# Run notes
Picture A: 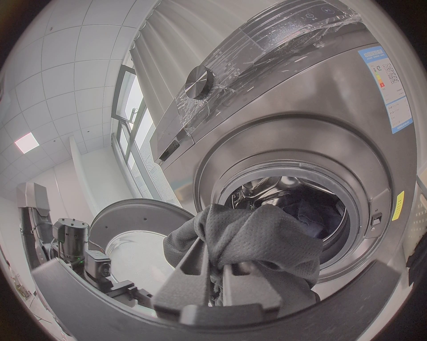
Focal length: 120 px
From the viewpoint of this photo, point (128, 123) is 2.296 meters away.
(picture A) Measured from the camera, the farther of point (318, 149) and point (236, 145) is point (236, 145).
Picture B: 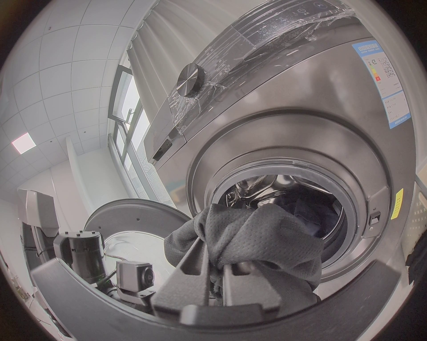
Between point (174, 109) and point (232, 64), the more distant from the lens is point (174, 109).
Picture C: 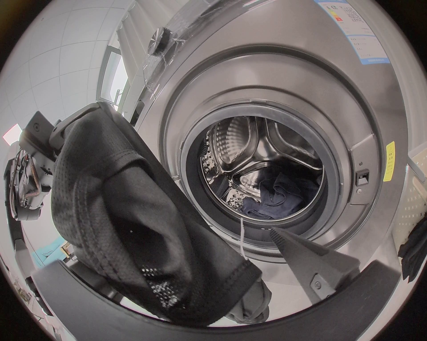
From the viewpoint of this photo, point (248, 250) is 0.288 meters away.
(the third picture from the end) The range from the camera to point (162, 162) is 0.350 meters.
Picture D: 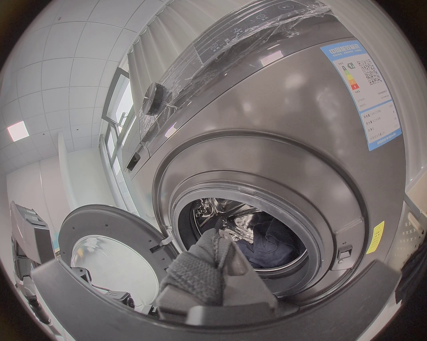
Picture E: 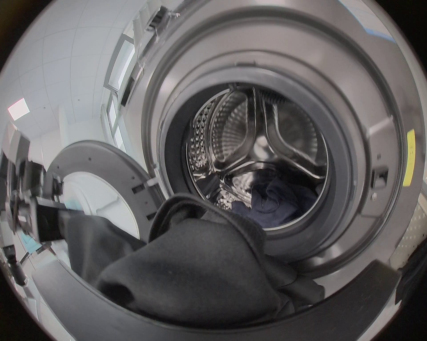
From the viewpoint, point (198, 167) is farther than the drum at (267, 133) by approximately 0.167 meters.
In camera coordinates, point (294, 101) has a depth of 0.078 meters.
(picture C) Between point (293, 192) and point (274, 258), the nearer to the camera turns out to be point (274, 258).
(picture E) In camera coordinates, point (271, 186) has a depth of 0.307 meters.
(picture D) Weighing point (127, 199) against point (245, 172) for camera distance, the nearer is point (245, 172).
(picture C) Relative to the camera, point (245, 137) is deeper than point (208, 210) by 0.127 meters.
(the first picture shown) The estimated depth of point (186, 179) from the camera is 0.305 meters.
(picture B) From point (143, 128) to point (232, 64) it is 2.248 meters.
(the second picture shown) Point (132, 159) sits 2.383 meters from the camera.
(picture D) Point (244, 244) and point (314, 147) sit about 0.476 meters from each other.
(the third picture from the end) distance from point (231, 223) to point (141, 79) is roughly 0.439 meters
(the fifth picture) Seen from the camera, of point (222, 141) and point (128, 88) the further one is point (222, 141).
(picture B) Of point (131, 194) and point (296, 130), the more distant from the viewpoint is point (131, 194).
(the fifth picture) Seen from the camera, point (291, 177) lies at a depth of 0.359 meters.
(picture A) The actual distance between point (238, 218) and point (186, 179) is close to 0.249 meters.
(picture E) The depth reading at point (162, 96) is 0.174 meters.
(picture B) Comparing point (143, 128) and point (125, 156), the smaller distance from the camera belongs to point (143, 128).
